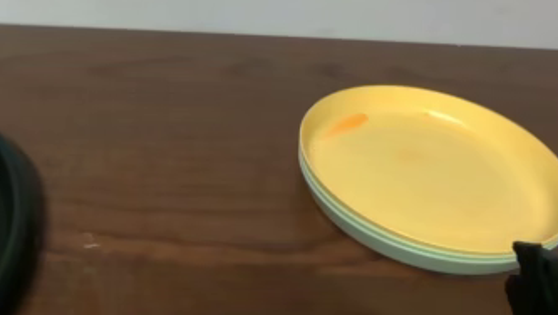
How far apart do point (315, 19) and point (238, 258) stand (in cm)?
35.0

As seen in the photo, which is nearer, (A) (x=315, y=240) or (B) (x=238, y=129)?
(A) (x=315, y=240)

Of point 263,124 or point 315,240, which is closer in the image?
point 315,240

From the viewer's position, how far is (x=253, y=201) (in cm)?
37.7

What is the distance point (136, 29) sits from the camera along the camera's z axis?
59.3 cm

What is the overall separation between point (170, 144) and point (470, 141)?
0.780 feet

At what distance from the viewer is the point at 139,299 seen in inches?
11.90

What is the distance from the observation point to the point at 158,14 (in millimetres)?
588

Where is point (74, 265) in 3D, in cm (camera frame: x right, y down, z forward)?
(-12.0, 6.3, 31.6)

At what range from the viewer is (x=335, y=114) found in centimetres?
42.7

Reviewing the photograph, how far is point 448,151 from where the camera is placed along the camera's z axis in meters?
0.436

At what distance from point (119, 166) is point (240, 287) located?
0.139 metres

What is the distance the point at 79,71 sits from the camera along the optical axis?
505 millimetres

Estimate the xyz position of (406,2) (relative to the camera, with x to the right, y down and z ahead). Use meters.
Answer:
(0.139, -0.171, 0.597)

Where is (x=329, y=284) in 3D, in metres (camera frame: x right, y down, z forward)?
(0.028, 0.072, 0.325)

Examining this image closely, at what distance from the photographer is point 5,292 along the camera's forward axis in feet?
0.934

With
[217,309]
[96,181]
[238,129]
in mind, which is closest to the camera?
[217,309]

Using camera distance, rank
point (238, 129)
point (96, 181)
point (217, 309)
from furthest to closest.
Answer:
1. point (238, 129)
2. point (96, 181)
3. point (217, 309)

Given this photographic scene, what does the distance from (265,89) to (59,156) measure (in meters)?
0.197

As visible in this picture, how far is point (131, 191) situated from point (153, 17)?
285mm

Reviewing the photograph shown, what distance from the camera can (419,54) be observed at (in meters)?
0.600

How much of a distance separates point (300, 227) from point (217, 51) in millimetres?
268
